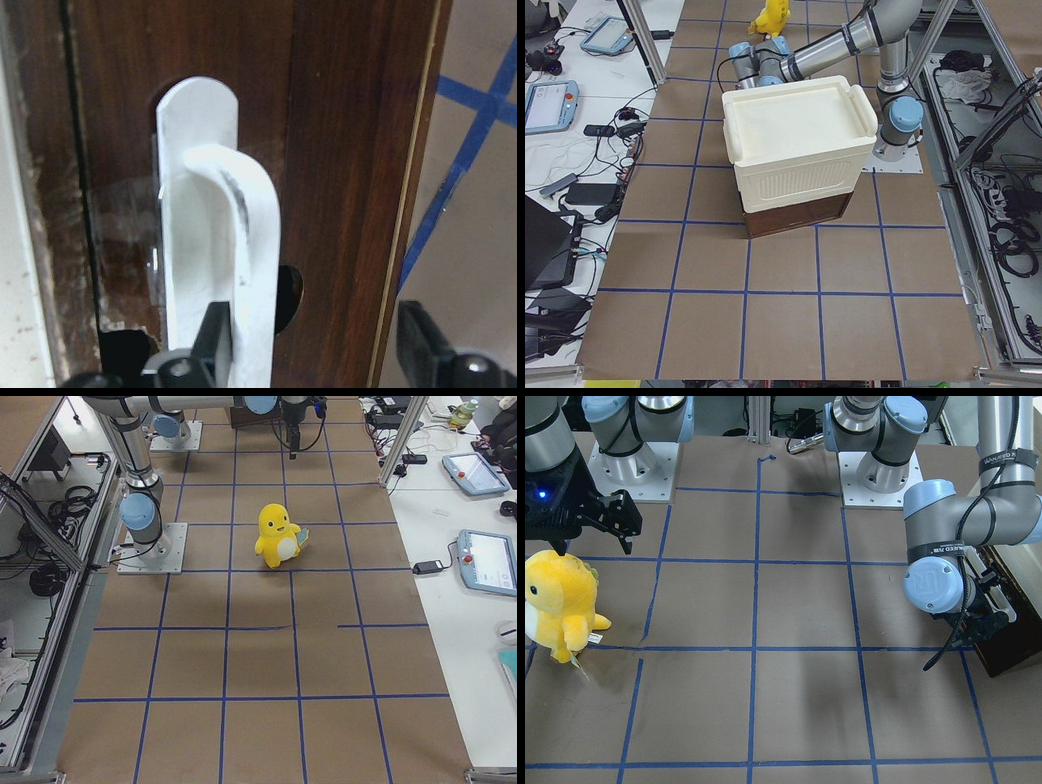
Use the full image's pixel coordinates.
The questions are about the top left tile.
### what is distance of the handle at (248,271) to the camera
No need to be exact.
roughly 5 in

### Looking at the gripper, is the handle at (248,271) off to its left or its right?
left

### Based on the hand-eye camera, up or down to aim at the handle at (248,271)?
up

